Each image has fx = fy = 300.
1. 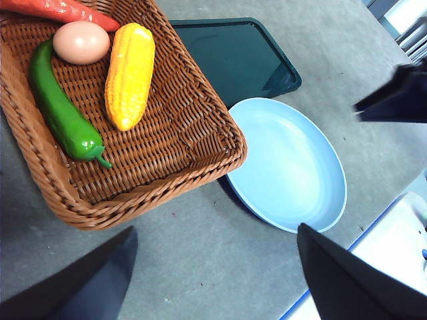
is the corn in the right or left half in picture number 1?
left

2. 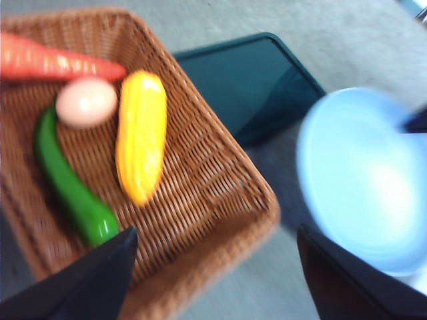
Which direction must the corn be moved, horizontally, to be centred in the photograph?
right

